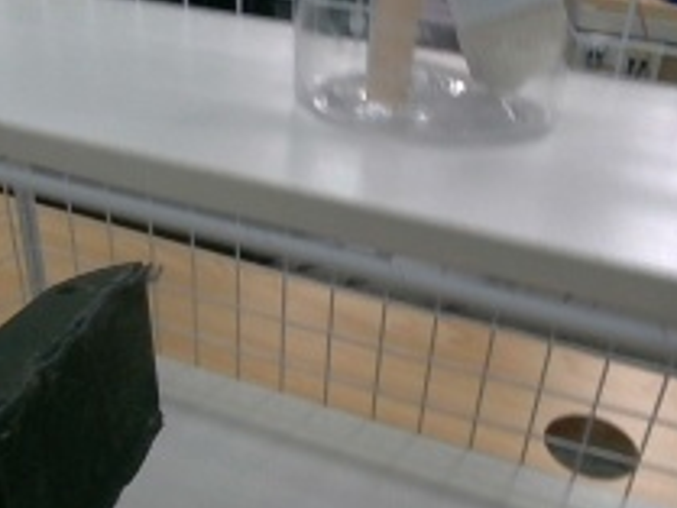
Ranking pixel 458,137 and pixel 516,493 by depth, the farther comes out as pixel 516,493.
In the comparison between pixel 438,470 and pixel 383,406, the closer to the camera is pixel 438,470.
Measured from the camera, pixel 173,402 is 364 mm away.
The estimated depth of pixel 176,263 from the camera is 514 mm.
The camera's distance to pixel 247,318 comes out to 452 mm.
The segment joining pixel 458,137 and pixel 173,402 has a length of 228 mm.
